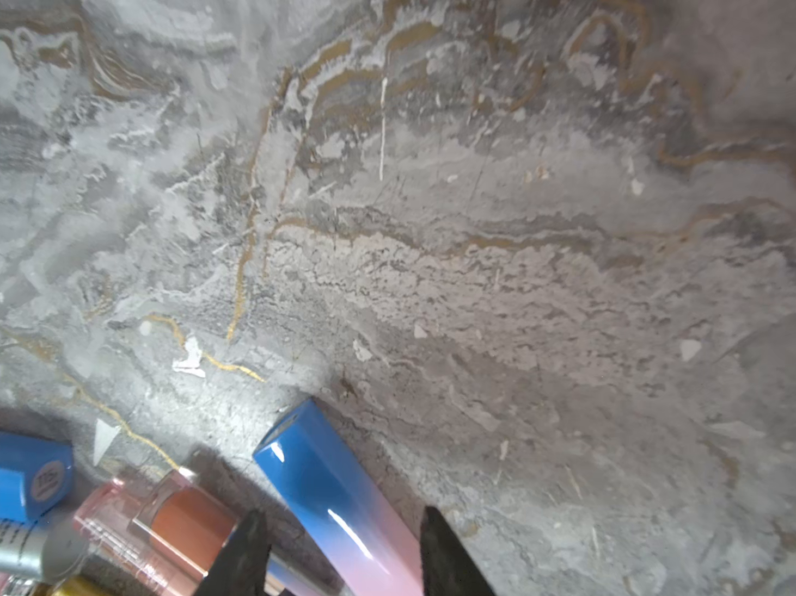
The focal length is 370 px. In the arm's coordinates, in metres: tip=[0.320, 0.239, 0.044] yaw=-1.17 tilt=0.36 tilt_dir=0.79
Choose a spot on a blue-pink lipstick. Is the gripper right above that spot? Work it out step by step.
Blue-pink lipstick: at (325, 486)
Going straight down, the gripper lands at: (354, 498)
Gap right in the picture ~ -0.008 m
Gap up in the picture ~ 0.004 m
Picture right, in the arm's axes = (cos(yaw), sin(yaw)) = (cos(-1.17), sin(-1.17)) = (0.390, -0.921)
Picture up, in the arm's axes = (-sin(yaw), cos(yaw)) = (0.921, 0.390)
Move = gap right * picture right + gap up * picture up = -0.008 * (0.390, -0.921) + 0.004 * (0.921, 0.390) = (0.001, 0.009) m
Goal = tip + move = (0.320, 0.239) + (0.001, 0.009) = (0.321, 0.248) m
Distance to move = sqrt(0.001**2 + 0.009**2) = 0.009 m
Lined up (within 0.02 m)? 0.009 < 0.02, so yes
